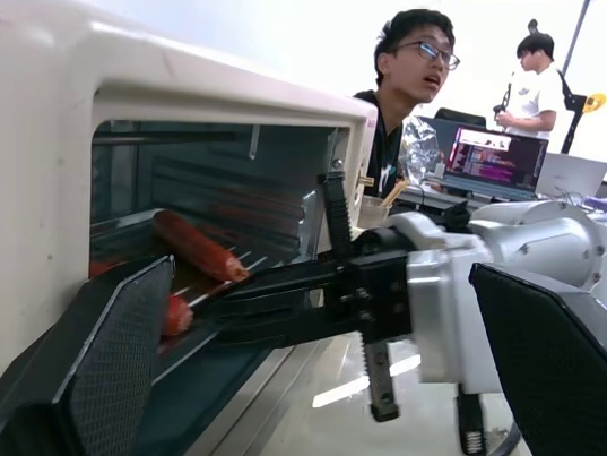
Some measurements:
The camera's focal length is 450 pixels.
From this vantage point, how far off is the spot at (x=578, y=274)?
I'd say 0.231 m.
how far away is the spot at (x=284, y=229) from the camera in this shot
0.390 m.
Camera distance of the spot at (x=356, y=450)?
Somewhere near 0.265 m.
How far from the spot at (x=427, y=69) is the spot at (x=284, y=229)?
I get 0.769 m.
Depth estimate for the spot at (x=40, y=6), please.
About 0.077 m from the camera.
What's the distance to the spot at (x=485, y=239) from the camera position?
Roughly 0.228 m from the viewpoint.
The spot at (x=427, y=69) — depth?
1.008 m, roughly.
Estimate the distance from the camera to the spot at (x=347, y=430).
It's about 0.279 m away.
